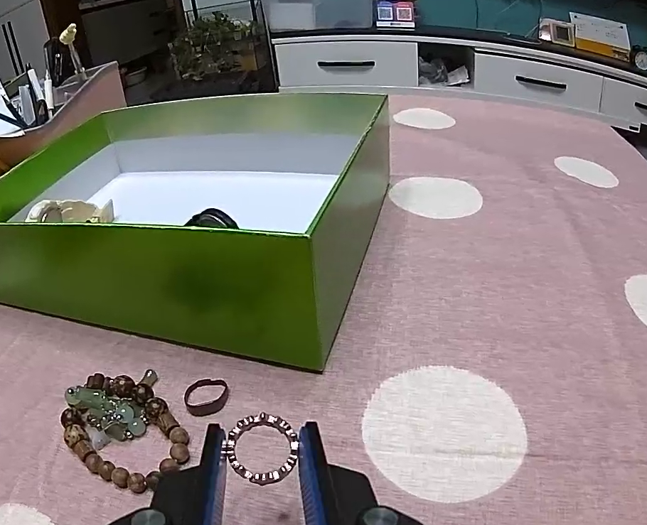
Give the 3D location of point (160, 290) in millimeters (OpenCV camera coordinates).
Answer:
(-75, 12, 192)

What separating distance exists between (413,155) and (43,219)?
12.61 inches

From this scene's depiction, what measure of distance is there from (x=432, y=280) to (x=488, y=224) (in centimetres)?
8.1

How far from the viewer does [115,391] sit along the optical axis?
0.181 metres

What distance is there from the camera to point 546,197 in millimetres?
329

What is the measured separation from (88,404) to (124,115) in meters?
0.301

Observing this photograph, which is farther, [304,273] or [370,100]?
[370,100]

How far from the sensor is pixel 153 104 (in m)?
0.358

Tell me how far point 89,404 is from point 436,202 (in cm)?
26.8

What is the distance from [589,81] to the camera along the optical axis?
60.17 inches

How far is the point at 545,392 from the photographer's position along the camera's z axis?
18.0 cm

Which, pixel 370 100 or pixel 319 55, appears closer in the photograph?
pixel 370 100

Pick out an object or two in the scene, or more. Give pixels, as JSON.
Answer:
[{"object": "flat crystal ring bracelet", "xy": [261, 449]}]

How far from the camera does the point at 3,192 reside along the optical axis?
277 mm

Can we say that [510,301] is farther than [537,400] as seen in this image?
Yes

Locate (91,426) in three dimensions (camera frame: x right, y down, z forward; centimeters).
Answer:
(-10.5, 7.3, 16.9)

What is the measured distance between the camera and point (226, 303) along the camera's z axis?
0.186 meters

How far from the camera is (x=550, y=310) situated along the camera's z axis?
0.735 feet
